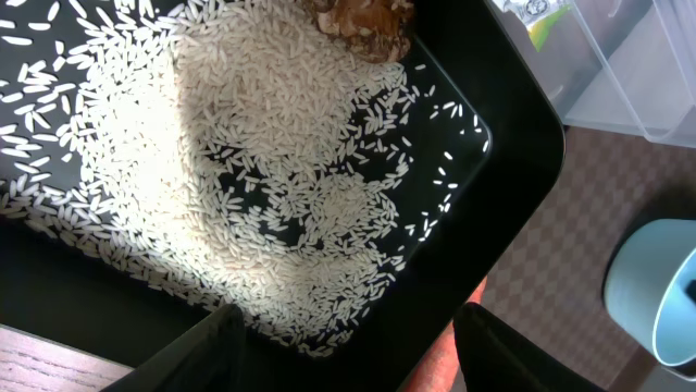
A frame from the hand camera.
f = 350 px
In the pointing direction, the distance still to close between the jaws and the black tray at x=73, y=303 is 2 cm.
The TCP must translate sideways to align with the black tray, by 10 cm left.
